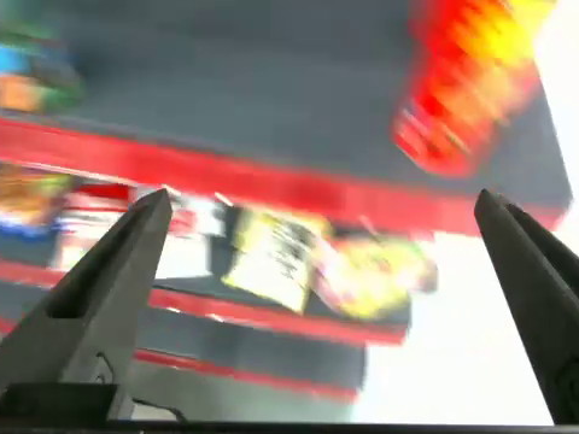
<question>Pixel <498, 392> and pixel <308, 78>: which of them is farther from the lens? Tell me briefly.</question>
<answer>Pixel <498, 392> is more distant.</answer>
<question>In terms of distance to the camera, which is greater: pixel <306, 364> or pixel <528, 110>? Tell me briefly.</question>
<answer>Pixel <306, 364>, it's more distant.</answer>
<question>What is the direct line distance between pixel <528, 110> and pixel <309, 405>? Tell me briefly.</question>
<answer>92.5cm or so.</answer>
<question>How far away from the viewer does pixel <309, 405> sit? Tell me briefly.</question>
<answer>It's about 104.7cm away.</answer>
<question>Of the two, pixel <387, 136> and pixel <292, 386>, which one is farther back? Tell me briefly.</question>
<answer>I'd go with pixel <292, 386>.</answer>
